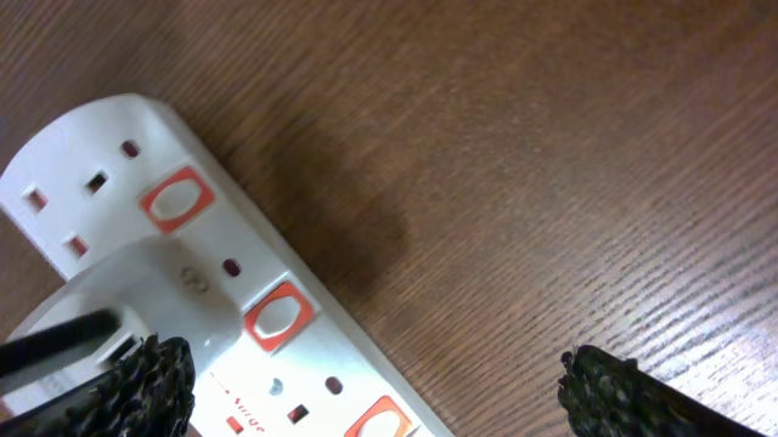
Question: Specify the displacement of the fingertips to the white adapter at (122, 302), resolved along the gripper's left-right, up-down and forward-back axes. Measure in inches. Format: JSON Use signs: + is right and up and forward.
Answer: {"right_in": -2.8, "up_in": 0.2, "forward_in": 0.6}

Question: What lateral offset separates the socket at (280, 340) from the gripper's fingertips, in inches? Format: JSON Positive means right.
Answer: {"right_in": -1.5}

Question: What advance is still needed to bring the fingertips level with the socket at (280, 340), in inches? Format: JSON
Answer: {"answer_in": 1.4}

